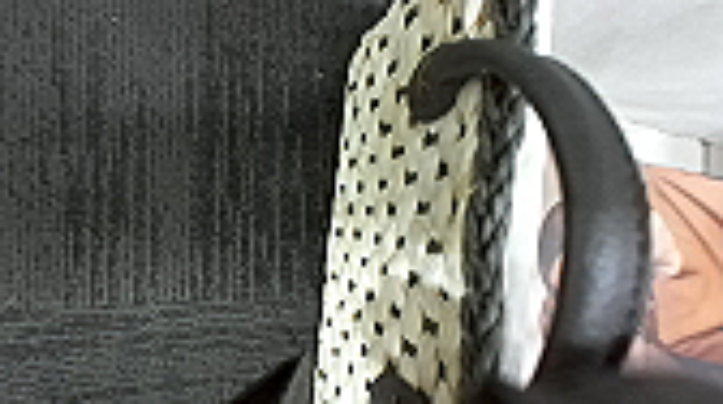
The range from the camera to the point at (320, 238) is 26.8 cm.
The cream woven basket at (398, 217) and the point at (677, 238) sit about 19.0 cm from each other.
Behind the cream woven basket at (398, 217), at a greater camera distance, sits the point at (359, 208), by 4.4 cm.
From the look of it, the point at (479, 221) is 12.4 cm from the camera.
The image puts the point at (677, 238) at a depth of 23.7 cm.
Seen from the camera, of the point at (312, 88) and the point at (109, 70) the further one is the point at (312, 88).
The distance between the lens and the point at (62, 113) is 21.5 cm.
